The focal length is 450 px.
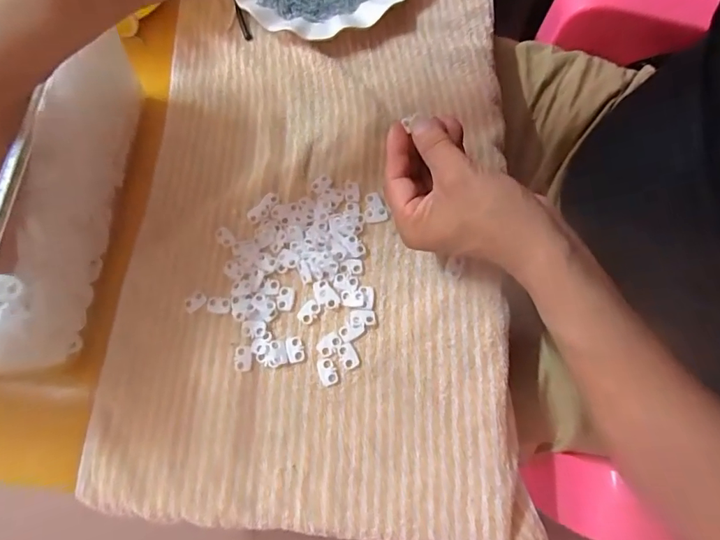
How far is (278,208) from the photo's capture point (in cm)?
36.6

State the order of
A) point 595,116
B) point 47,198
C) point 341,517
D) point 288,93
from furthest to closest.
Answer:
point 595,116 → point 288,93 → point 341,517 → point 47,198

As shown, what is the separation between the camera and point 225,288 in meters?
0.351

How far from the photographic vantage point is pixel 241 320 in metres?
0.341

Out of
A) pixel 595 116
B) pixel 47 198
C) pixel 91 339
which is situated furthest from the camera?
pixel 595 116

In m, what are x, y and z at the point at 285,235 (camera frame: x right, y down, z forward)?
(-0.060, -0.028, 0.358)

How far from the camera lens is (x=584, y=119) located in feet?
1.474

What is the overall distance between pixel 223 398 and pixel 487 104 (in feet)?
1.072

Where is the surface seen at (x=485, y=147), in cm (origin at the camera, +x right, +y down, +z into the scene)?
(10.5, -10.4, 37.8)

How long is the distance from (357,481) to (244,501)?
7.6cm

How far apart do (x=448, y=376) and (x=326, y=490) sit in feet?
0.372

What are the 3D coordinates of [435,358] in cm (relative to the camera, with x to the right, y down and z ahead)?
(5.4, 6.3, 33.6)

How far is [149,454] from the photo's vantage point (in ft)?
1.046

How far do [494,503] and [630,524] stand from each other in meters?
0.082

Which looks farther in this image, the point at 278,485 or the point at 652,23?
the point at 652,23

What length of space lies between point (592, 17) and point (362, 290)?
0.365 meters

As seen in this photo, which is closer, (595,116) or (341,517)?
(341,517)

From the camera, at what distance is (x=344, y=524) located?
309 millimetres

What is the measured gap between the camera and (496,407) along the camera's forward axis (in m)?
0.327

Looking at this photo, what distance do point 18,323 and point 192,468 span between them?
5.78 inches

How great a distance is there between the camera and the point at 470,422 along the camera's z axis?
32.3 cm

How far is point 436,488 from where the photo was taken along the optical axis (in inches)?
12.34
